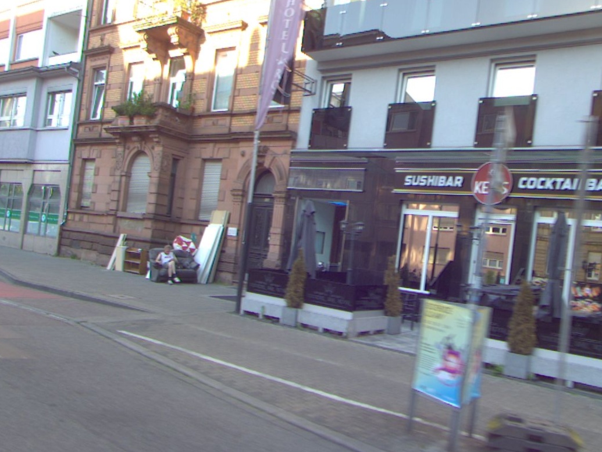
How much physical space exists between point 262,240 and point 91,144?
35.0 feet

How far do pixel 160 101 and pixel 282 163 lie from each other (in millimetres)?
7152

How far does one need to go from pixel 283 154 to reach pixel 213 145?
11.2 feet

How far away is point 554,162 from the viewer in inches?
497

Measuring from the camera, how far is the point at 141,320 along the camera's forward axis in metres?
10.8

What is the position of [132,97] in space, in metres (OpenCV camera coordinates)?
(-6.82, -5.02, 24.85)

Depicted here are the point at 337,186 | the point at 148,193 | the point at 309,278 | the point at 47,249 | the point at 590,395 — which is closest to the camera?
the point at 590,395

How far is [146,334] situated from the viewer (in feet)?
31.0

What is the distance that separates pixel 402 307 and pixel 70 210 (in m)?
18.6

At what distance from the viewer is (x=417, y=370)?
857 cm

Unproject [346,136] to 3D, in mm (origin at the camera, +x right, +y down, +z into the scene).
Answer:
(1367, -2498, 16775)

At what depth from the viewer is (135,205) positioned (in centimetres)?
2166

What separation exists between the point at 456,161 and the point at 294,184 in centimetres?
547

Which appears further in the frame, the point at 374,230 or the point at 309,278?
the point at 374,230

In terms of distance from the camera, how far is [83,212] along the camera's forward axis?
25365 millimetres

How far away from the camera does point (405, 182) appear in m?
15.1

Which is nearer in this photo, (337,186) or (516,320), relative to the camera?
(516,320)

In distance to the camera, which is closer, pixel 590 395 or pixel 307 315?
pixel 590 395

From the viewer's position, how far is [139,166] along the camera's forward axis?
21.8m

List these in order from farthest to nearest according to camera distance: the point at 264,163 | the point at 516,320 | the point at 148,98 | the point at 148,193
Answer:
the point at 148,98, the point at 148,193, the point at 264,163, the point at 516,320

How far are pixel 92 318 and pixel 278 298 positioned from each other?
3.60 m

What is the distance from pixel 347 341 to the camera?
34.6ft

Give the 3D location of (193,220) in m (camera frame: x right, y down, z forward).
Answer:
(-3.72, -0.17, 20.85)
